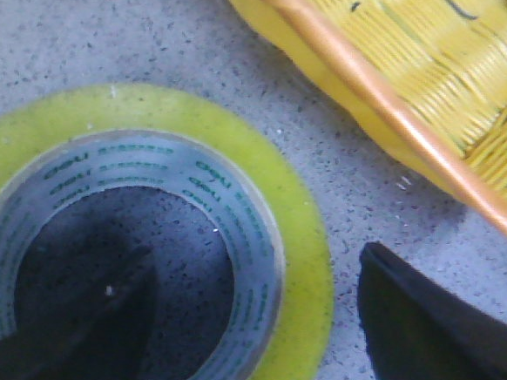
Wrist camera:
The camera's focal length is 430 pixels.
- Is the basket at pixel (429, 62) currently to the left of your hand?
- no
- Determine if the tape at pixel (78, 143) sits right or left of the basket at pixel (429, 62) in the picture.
- left
- If you start at the basket at pixel (429, 62) and move toward the tape at pixel (78, 143) in the picture, do you go down or up?
- down
- The basket at pixel (429, 62) stays put while the tape at pixel (78, 143) is moved to it. Is that move closer to the camera or farther from the camera?
- farther
